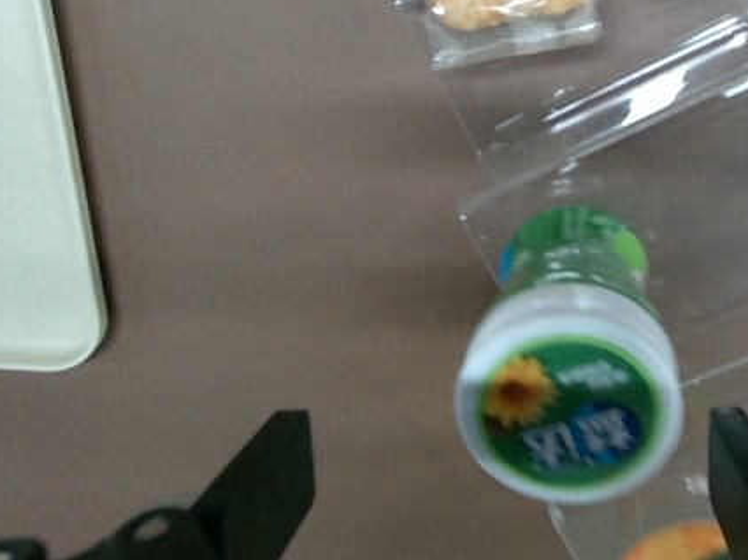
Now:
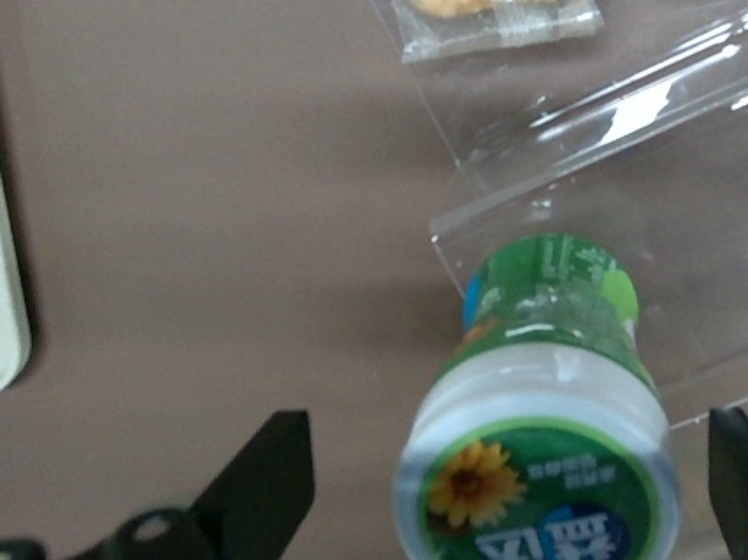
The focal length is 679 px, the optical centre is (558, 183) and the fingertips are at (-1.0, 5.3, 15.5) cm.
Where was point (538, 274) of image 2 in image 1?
[559, 236]
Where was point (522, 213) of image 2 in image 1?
[538, 195]
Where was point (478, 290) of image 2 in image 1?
[510, 254]
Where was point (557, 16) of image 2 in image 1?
[563, 27]
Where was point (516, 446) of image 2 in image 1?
[549, 360]
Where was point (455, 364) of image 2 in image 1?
[498, 303]
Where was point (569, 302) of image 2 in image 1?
[586, 254]
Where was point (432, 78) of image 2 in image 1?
[457, 81]
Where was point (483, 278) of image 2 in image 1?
[515, 244]
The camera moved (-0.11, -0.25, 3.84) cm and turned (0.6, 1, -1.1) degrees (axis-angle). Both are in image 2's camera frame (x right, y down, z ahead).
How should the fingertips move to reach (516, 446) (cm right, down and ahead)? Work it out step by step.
Same point in image 1: (549, 360)
Lens distortion: small
With the camera's turn undone = (549, 360) rotated by (-0.6, -1, 1.1) degrees = (534, 367)
Parallax in y = 367 − 446 = -79 px
Pixels from centre = 367 − 183 = 184 px
Depth = (focal length × move down − pixels from centre × move ahead) / parallax = (679 × (-0.25) − 184 × 3.84) / (-79) = (-169.75 − 706.56) / (-79) = -876.31 / (-79) = 11.1 cm
Right of the camera = (x − centre x) × depth / focal length = (516 − 558) × 11.1 / 679 = -0.7 cm
Down from the camera = (y − centre y) × depth / focal length = (446 − 183) × 11.1 / 679 = 4.3 cm
From the fingertips = (right, down, depth) − fingertips = (-0.7, 4.3, 11.1) − (-1.0, 5.3, 15.5) = (0.3, -1.0, -4.4) cm
If I closed now, would that point be between the fingertips? maybe
